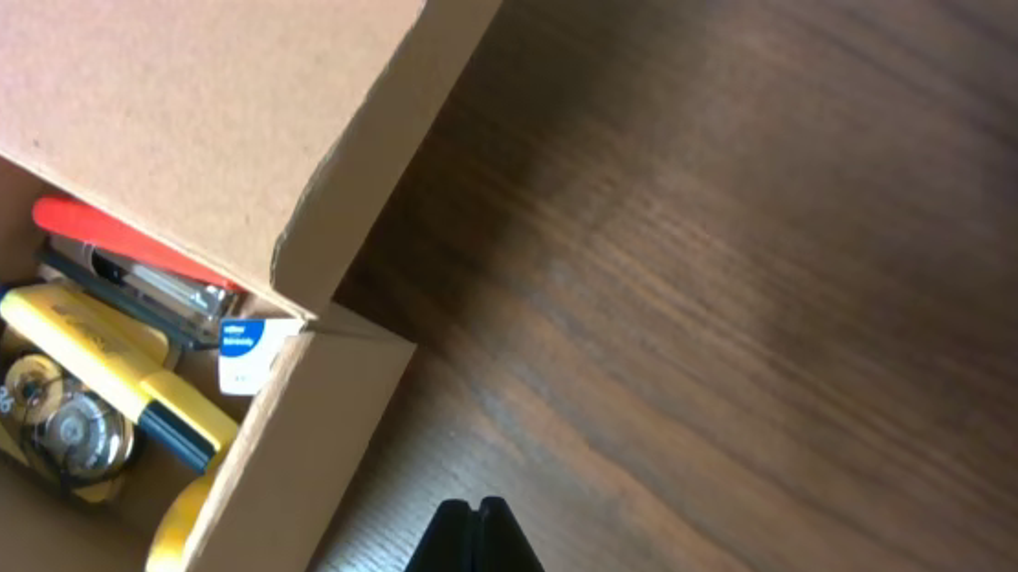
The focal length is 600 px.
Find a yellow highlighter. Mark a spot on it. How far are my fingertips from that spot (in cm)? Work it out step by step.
Where the fingertips would meet: at (464, 545), depth ≈ 9.5 cm
Yellow highlighter: at (44, 312), depth ≈ 23.7 cm
Forward = object depth − fingertip depth = 23.7 − 9.5 = 14.2 cm
Right of the fingertips ≈ -16.9 cm
Down from the fingertips ≈ -4.1 cm
Total distance = √(forward² + right² + down²) = √(14.2² + (-16.9)² + (-4.1)²) = 22.5 cm
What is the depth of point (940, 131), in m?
0.210
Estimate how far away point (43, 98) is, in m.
0.171
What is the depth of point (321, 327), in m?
0.156
